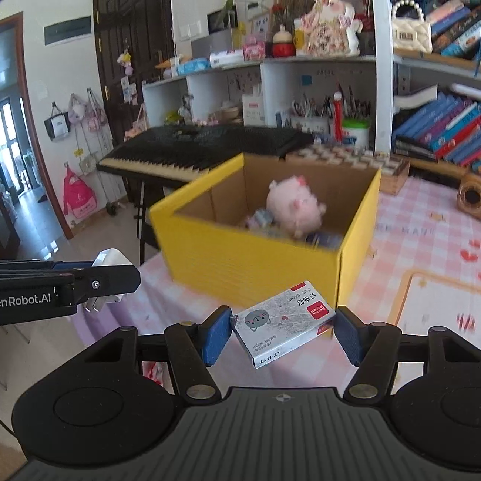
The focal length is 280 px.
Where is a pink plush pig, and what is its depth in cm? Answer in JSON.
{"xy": [292, 204], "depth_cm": 37.4}
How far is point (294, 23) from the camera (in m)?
0.62
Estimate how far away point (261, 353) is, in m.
0.12
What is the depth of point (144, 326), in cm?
47.9
